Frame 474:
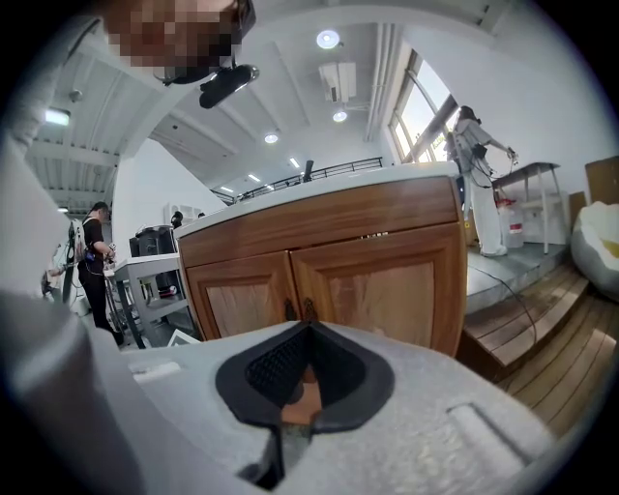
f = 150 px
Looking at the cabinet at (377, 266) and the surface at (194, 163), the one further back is the surface at (194, 163).
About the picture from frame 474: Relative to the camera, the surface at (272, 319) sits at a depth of 25.4 cm.
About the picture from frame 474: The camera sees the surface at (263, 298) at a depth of 25.5 cm.
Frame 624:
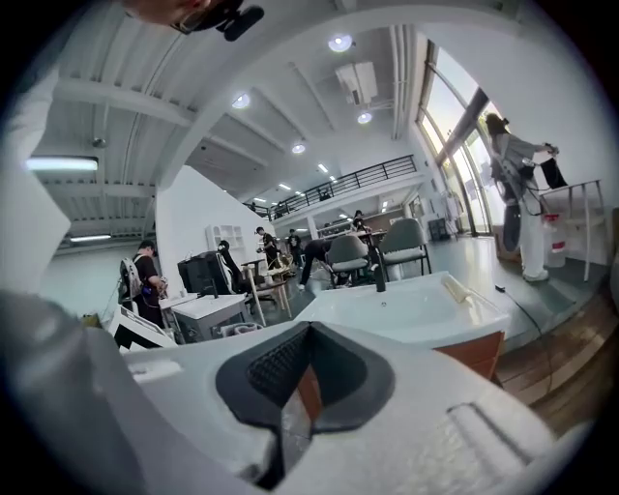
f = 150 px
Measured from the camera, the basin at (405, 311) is 37.9 cm away.
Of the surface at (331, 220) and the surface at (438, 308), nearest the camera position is the surface at (438, 308).
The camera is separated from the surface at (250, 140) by 419.2 cm.
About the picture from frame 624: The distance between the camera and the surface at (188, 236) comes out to 262.5 cm.
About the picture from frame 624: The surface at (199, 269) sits 198.3 cm from the camera.
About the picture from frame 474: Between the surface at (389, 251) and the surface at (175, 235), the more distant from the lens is the surface at (175, 235).
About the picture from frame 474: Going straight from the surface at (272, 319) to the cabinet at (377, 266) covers 20.8 cm.
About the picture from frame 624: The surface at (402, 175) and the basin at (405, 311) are 635.7 cm apart.
